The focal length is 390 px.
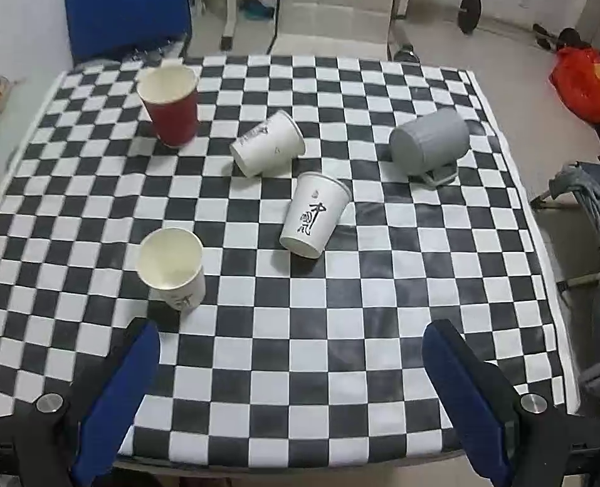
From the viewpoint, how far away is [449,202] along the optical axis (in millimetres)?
550

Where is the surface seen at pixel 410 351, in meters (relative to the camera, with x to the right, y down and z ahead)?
(0.133, 0.132, 0.442)

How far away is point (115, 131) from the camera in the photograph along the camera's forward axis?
0.585 meters

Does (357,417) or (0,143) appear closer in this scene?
(357,417)

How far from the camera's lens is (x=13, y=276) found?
44.8 centimetres

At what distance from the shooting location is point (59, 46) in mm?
1017

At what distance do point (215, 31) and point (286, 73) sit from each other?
5.334 ft

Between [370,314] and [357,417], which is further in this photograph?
[370,314]

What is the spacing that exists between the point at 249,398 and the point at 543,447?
15.00 inches

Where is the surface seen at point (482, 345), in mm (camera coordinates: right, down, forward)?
(234, 133, 447)

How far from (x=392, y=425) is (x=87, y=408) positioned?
0.395 m

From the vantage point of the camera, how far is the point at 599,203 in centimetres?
114.0

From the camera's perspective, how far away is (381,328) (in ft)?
1.493

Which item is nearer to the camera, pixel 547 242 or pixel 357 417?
pixel 357 417

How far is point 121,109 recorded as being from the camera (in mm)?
611

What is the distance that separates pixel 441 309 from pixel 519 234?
0.195 meters

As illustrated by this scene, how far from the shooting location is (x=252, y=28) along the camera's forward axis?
1968mm

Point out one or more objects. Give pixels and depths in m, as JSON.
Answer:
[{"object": "grey mug", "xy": [429, 142], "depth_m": 0.510}, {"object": "checkered worktop", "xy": [355, 358], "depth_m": 0.436}, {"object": "red cup", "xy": [169, 104], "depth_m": 0.479}]
